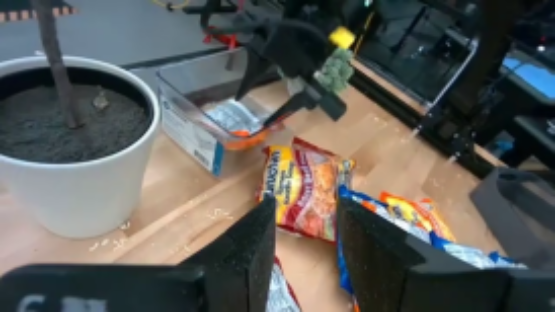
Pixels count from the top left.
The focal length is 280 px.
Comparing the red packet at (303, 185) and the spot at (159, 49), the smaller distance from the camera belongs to the red packet at (303, 185).
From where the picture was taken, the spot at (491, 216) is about 54 cm away.
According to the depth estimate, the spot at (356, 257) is 8 cm from the camera.
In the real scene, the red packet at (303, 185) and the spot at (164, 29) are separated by 240 cm, point to point.
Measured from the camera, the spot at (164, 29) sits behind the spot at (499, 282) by 224 cm.
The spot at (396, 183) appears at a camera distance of 54 cm.
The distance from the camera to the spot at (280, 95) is 60 cm.
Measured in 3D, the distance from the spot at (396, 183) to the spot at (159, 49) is 207 cm.
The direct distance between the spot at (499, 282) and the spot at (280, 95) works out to 58 cm.
